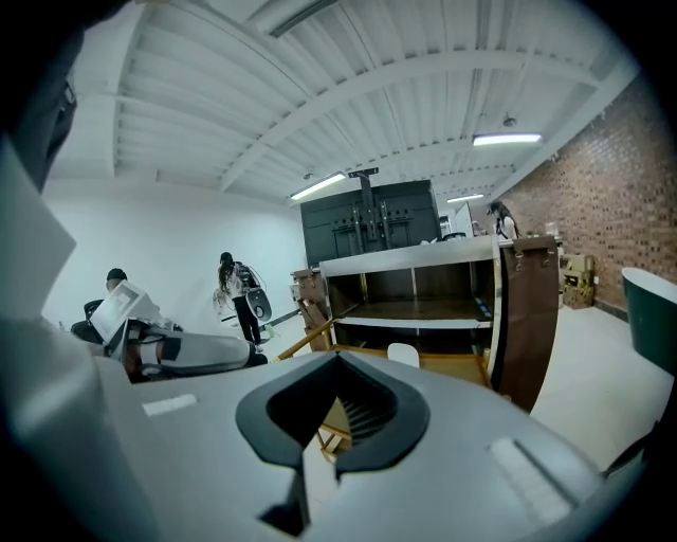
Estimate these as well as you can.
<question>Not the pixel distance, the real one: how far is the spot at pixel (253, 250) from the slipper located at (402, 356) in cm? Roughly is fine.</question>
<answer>approx. 321 cm</answer>
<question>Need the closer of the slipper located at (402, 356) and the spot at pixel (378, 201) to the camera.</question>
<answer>the slipper located at (402, 356)</answer>
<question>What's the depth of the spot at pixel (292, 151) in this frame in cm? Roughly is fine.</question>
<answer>approx. 214 cm</answer>
